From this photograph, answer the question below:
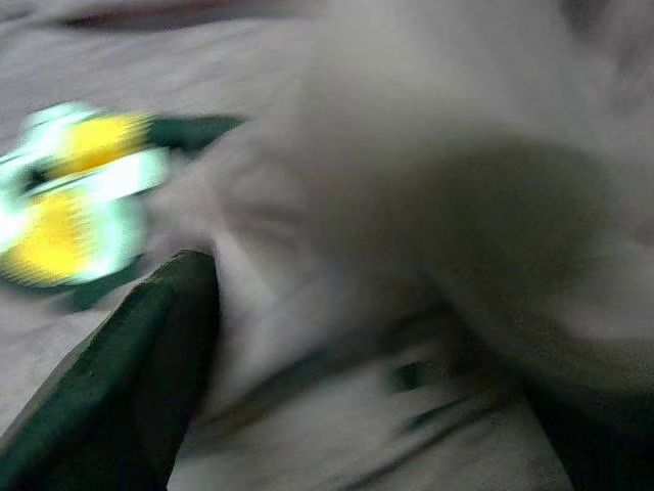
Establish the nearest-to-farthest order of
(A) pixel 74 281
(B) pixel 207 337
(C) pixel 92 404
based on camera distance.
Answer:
(C) pixel 92 404 → (B) pixel 207 337 → (A) pixel 74 281

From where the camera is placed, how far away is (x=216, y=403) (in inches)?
3.24

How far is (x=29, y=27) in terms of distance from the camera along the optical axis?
0.724 ft

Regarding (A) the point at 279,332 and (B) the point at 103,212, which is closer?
(A) the point at 279,332

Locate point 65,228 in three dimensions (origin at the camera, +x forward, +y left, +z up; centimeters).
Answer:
(14.0, 8.9, 0.5)

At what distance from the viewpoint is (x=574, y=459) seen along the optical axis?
2.87 inches

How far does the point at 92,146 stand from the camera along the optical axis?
15.3 centimetres

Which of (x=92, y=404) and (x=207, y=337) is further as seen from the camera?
(x=207, y=337)

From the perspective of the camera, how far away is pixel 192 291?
76mm

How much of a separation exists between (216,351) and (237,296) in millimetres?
12

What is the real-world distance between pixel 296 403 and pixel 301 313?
1.8 centimetres

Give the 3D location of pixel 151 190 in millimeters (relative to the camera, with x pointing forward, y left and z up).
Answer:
(135, 57, 17)

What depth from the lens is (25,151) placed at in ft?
0.533

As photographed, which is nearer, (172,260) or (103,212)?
(172,260)

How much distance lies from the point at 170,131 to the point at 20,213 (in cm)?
6.2

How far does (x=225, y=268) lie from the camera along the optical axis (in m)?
0.086

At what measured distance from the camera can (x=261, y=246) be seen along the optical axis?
8.8 cm

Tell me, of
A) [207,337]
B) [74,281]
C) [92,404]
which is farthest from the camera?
[74,281]

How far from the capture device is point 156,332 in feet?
0.214

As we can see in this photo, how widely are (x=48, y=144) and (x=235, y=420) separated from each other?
13.9cm

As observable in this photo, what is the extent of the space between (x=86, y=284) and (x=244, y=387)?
0.243 ft

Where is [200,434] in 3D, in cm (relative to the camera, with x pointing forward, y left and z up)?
(8.6, 2.6, -4.0)

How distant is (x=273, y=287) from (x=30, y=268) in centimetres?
10.1
